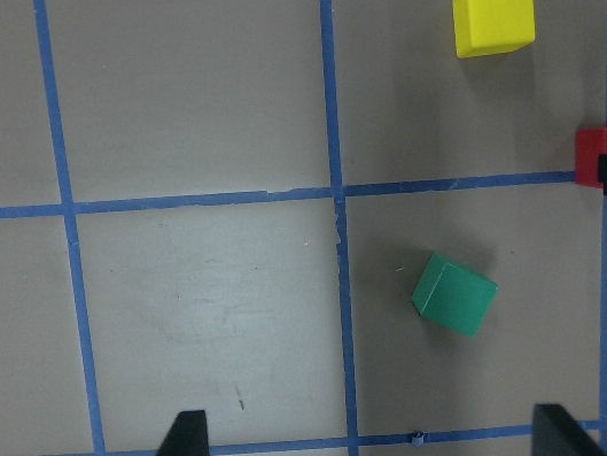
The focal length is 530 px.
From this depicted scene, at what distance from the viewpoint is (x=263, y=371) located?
499 mm

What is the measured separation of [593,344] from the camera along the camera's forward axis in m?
0.486

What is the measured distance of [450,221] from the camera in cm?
47.2

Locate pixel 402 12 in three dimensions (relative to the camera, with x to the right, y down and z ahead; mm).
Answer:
(84, -183, 446)

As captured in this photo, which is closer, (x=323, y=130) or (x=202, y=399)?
(x=323, y=130)

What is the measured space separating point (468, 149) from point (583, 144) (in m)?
0.095

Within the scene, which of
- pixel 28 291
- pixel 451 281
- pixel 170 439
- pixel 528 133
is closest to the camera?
pixel 170 439

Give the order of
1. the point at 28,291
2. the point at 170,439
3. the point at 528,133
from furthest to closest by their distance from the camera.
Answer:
the point at 28,291
the point at 528,133
the point at 170,439

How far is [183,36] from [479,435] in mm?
454

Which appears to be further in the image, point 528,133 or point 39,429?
point 39,429

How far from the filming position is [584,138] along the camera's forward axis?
1.449ft

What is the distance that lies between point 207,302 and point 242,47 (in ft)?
0.747

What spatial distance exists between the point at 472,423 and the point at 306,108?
0.333 meters

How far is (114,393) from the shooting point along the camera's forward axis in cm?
50.7

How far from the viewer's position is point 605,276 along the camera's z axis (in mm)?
476

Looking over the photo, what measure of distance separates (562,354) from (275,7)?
407mm

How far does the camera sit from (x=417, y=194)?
18.48 inches

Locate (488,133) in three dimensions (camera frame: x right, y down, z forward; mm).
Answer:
(162, -83, 459)

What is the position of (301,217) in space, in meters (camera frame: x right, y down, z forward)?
(-0.002, -0.009, 0.476)

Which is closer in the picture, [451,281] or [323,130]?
[451,281]

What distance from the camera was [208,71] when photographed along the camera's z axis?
0.458m

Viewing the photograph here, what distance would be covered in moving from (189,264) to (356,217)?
15.6 centimetres

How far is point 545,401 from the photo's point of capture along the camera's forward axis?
49.8cm
